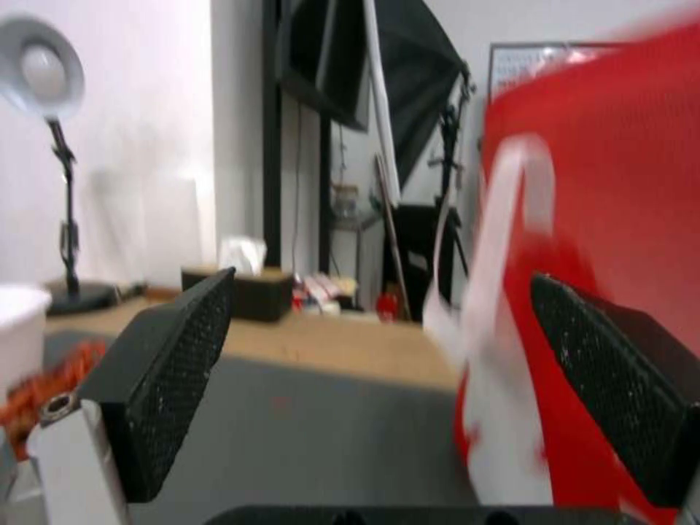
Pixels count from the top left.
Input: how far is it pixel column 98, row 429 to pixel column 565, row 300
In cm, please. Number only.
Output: 11.6
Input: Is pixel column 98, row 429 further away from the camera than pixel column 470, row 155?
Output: No
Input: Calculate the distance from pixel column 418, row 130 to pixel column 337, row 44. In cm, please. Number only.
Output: 40.6
